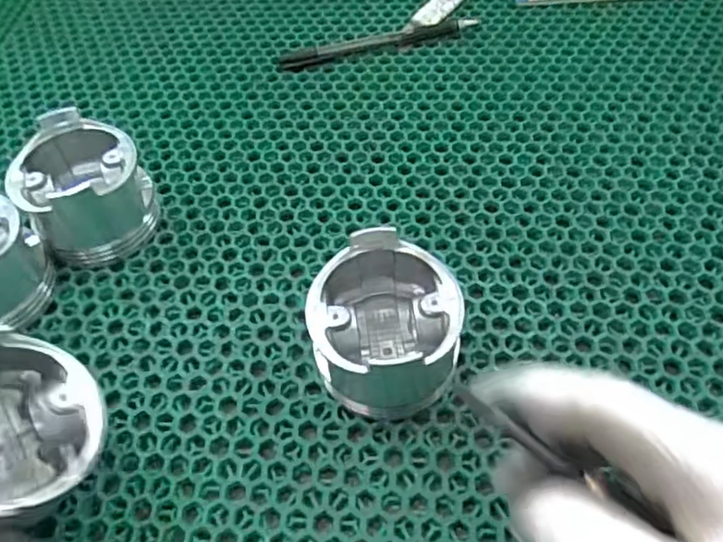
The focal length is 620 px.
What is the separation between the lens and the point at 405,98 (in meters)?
0.433

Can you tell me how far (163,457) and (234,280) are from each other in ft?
0.339

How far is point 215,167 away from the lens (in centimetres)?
40.2

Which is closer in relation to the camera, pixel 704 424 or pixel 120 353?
pixel 704 424

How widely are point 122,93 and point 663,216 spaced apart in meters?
0.377

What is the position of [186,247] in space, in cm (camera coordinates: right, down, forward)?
(-10.4, -1.4, 36.4)

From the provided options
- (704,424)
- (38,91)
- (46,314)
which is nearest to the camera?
(704,424)

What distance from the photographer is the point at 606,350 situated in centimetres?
31.2

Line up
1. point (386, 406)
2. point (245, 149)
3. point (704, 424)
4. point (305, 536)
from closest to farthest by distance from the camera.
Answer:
point (704, 424) < point (305, 536) < point (386, 406) < point (245, 149)

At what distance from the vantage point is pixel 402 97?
434 millimetres

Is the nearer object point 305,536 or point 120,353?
point 305,536

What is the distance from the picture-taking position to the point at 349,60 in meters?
0.460

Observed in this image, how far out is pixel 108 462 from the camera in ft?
0.954

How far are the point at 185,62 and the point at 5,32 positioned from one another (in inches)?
6.50

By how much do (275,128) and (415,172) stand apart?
10.4 cm

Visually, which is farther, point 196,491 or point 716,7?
point 716,7

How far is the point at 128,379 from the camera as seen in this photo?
0.315 metres

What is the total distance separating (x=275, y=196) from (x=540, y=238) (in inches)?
6.41

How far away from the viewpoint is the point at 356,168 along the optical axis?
0.397 meters

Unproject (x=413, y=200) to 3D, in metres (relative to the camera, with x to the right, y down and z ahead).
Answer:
(0.032, -0.043, 0.378)

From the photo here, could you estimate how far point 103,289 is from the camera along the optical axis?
34.9cm

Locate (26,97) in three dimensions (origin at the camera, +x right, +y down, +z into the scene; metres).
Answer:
(-0.248, -0.128, 0.455)

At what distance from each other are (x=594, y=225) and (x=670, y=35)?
0.668ft
